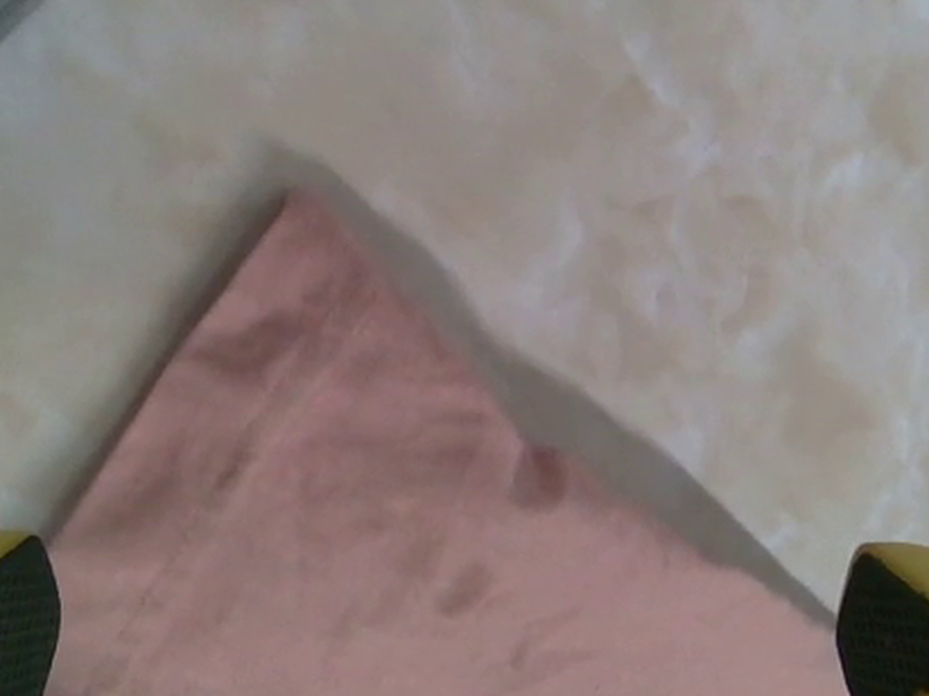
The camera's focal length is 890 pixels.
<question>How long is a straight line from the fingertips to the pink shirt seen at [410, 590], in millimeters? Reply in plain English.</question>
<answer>Distance from the fingertips to the pink shirt seen at [410, 590]: 111 millimetres.</answer>
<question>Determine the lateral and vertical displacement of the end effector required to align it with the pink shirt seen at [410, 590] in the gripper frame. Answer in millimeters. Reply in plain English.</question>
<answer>You'd move 8 millimetres left and 81 millimetres down.</answer>
